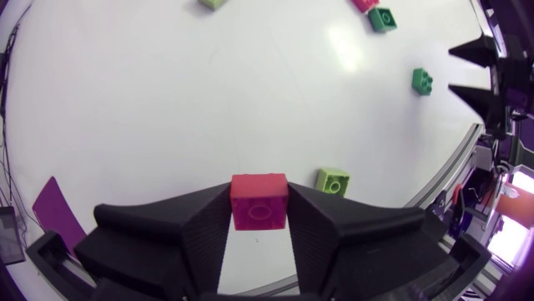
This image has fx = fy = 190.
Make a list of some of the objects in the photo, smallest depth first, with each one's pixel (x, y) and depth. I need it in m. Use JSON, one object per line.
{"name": "dark green toy block", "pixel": [381, 19], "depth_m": 0.175}
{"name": "light green toy block", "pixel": [330, 181], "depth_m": 0.192}

